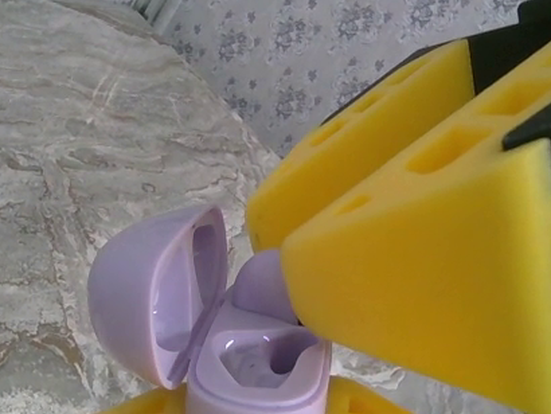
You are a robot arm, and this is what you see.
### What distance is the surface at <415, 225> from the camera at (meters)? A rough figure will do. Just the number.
0.06

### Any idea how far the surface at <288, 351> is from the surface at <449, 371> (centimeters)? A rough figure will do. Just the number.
3

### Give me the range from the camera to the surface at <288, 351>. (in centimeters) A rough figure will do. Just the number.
9

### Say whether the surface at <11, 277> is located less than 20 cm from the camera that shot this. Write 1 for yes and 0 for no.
0

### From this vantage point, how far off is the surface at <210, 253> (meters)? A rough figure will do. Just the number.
0.10

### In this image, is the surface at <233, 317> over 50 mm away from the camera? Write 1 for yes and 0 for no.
1

